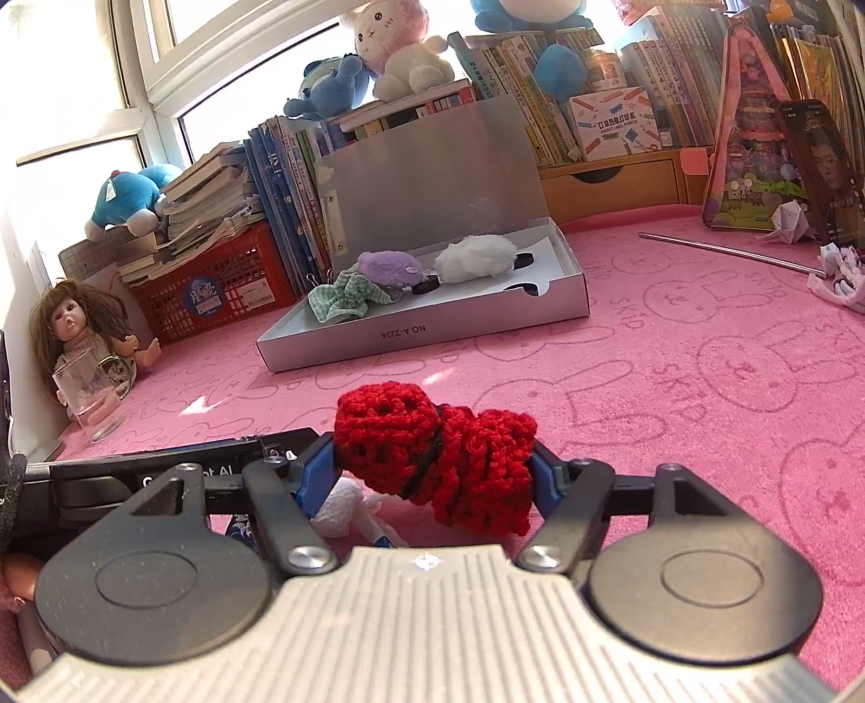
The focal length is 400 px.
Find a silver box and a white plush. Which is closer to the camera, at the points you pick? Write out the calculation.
Silver box: at (446, 177), depth ≈ 51.3 cm
White plush: at (481, 254), depth ≈ 39.9 cm
Depths: 39.9 < 51.3
Closer: white plush
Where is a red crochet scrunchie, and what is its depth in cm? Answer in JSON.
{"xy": [410, 448], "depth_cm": 11.9}
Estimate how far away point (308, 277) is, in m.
0.629
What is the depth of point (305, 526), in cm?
6.4
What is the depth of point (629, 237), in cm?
43.2
